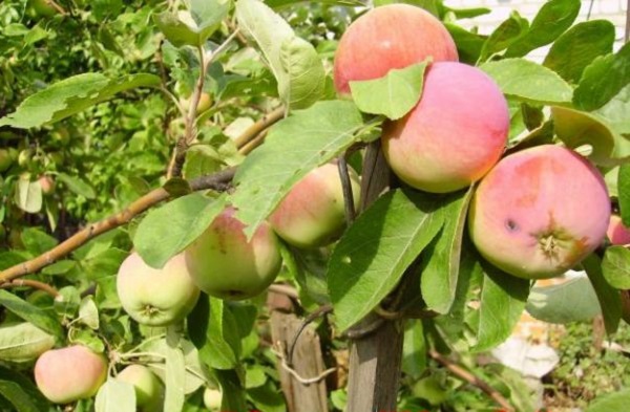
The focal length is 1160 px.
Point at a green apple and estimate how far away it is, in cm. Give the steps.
Location: (233, 259)
Edge pixels: (186, 258), (280, 259)
Span in the image = √((280 - 186)² + (259 - 258)²) = 94 px
Physical span ≈ 6.1 cm
Distance from the camera = focal length × physical span / span in the image = 1160 × 6.1 / 94 = 75.3 cm
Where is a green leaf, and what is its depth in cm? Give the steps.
Location: (379, 252)
Edge pixels: (335, 316), (423, 195)
Span in the image = √((423 - 335)² + (316 - 195)²) = 150 px
Physical span ≈ 8.2 cm
Distance from the camera = focal length × physical span / span in the image = 1160 × 8.2 / 150 = 63.4 cm
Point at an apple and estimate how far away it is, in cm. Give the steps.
Location: (540, 212)
Edge pixels: (475, 244), (603, 179)
Span in the image = √((603 - 475)² + (244 - 179)²) = 144 px
Physical span ≈ 7.6 cm
Distance from the camera = focal length × physical span / span in the image = 1160 × 7.6 / 144 = 61.2 cm
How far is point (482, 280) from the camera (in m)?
0.652
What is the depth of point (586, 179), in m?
0.609
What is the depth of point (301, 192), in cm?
71.9
